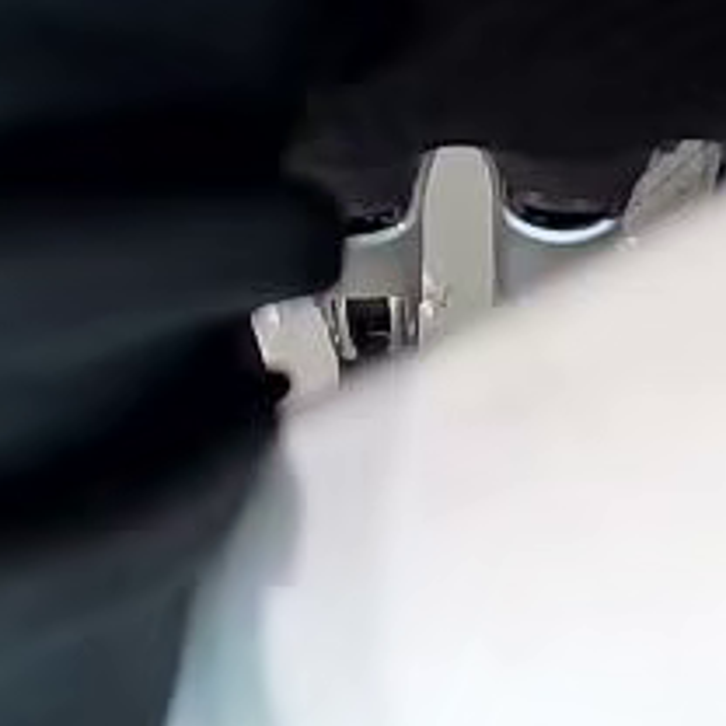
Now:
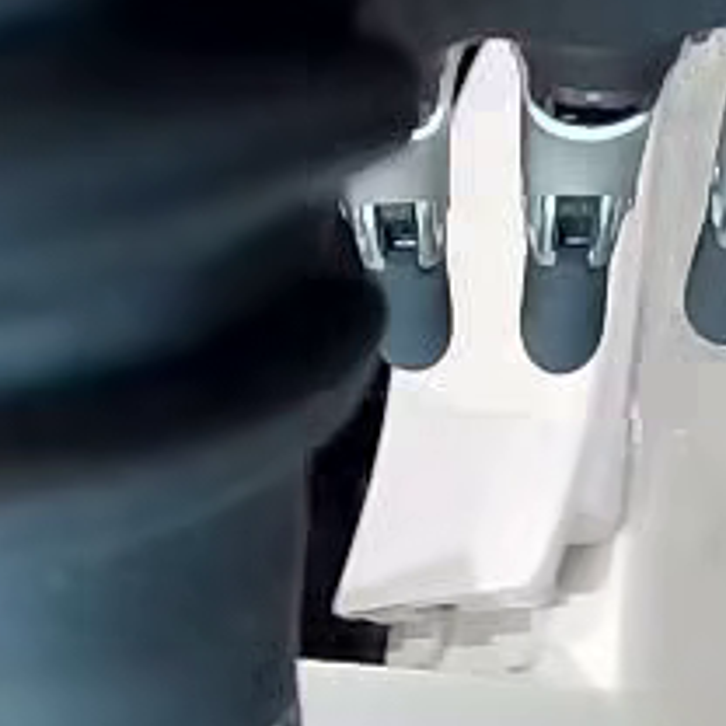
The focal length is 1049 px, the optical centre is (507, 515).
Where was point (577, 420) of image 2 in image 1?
hidden
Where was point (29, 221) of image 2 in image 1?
on the gripper
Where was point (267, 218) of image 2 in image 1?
on the gripper
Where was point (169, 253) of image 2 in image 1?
on the gripper
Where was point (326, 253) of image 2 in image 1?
on the gripper
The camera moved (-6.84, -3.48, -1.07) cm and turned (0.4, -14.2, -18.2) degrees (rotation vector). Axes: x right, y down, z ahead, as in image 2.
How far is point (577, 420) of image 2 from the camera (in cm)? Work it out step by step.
Match in image 1: hidden, so can't triangulate
Estimated depth ≈ 53.6 cm
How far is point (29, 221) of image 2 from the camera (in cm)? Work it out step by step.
Match in image 1: it moves with the camera, so can't triangulate
Estimated depth ≈ 4.6 cm
